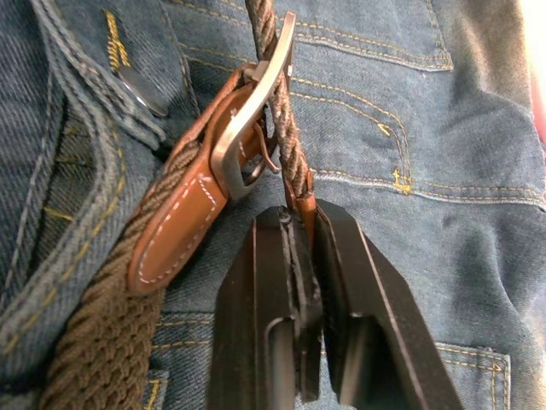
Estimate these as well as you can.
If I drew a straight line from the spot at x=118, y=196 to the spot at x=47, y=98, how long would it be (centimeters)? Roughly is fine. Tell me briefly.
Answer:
Around 4 cm.
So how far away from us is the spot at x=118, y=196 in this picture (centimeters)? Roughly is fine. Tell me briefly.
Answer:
About 6 cm from the camera.
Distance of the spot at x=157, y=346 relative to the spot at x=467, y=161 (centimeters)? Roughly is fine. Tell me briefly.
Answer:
Close to 17 cm.
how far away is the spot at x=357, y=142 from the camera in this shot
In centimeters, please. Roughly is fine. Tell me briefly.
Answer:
Around 14 cm.
